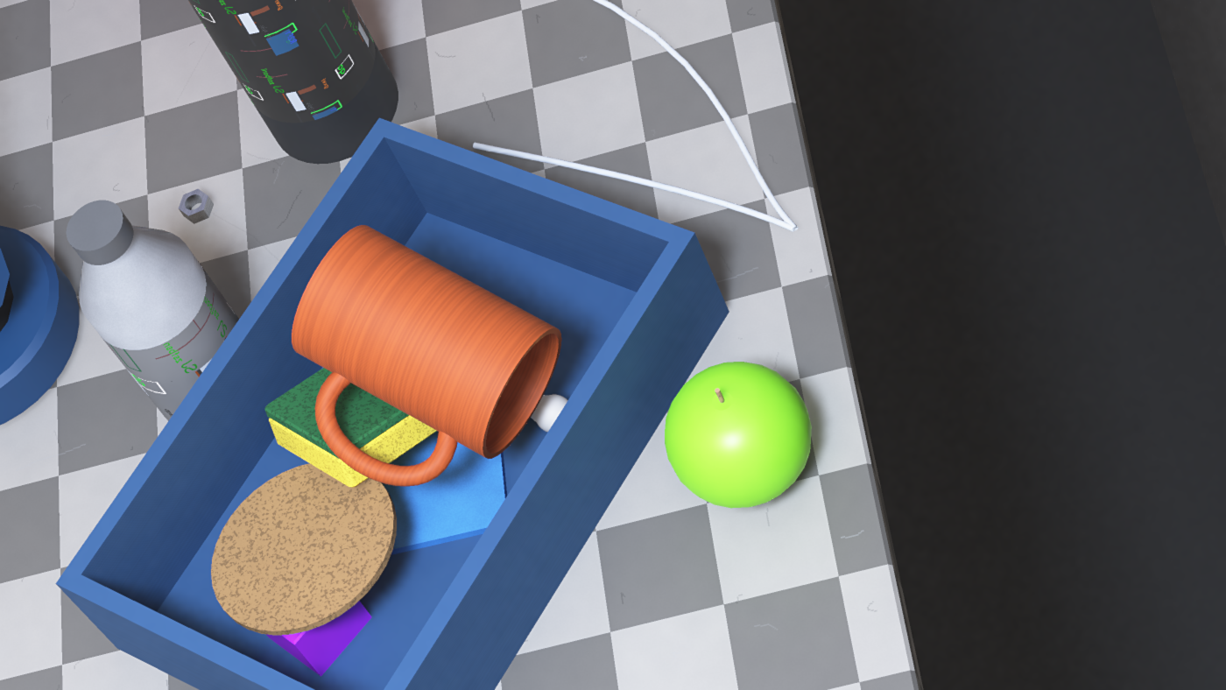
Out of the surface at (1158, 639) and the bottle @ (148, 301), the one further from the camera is the surface at (1158, 639).
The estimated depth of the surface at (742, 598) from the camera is 1.37 m.
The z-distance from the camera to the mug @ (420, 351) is 1.35 m.
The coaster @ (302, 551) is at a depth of 1.40 m.
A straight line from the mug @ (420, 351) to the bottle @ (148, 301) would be 0.15 m long.
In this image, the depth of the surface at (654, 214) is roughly 1.51 m.
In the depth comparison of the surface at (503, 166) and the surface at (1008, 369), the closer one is the surface at (503, 166).
